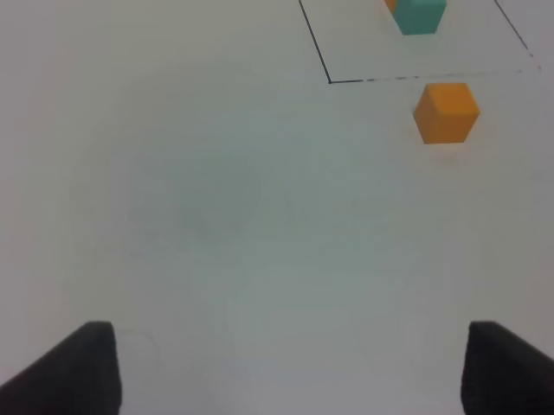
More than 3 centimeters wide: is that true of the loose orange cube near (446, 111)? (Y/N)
Y

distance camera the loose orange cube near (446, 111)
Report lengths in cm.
46.6 centimeters

